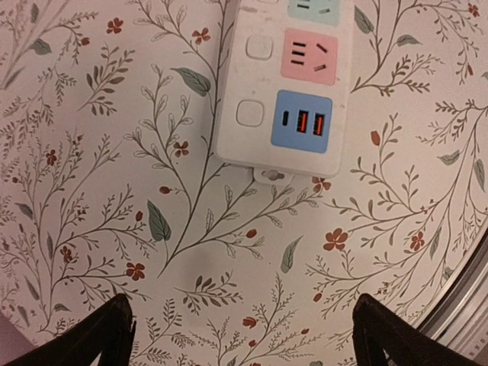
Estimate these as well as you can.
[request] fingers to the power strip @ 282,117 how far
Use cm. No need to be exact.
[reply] 11
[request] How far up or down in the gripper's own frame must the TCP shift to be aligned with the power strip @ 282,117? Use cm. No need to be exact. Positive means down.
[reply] -6
